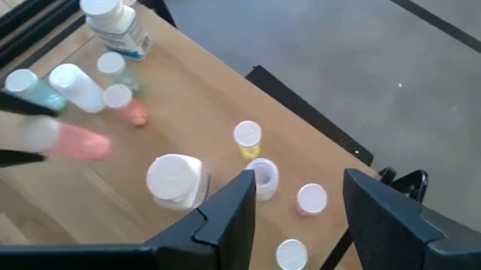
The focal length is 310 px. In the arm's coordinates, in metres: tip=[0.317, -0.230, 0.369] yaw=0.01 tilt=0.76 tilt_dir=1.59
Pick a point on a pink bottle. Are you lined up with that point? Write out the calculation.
Pink bottle: at (72, 143)
Going straight down, the gripper lands at: (287, 232)
Error right in the picture ~ -0.176 m
Error up in the picture ~ 0.059 m
Picture right, in the arm's axes = (cos(yaw), sin(yaw)) = (cos(0.01), sin(0.01)) = (1.000, 0.010)
Picture up, in the arm's axes = (-sin(yaw), cos(yaw)) = (-0.010, 1.000)
Move = error right * picture right + error up * picture up = -0.176 * (1.000, 0.010) + 0.059 * (-0.010, 1.000) = (-0.177, 0.057) m
Goal = tip + move = (0.317, -0.230) + (-0.177, 0.057) = (0.140, -0.173) m
Distance to move = sqrt((-0.177)**2 + 0.057**2) = 0.186 m
Lined up (within 0.02 m)? 0.186 >= 0.02, so no
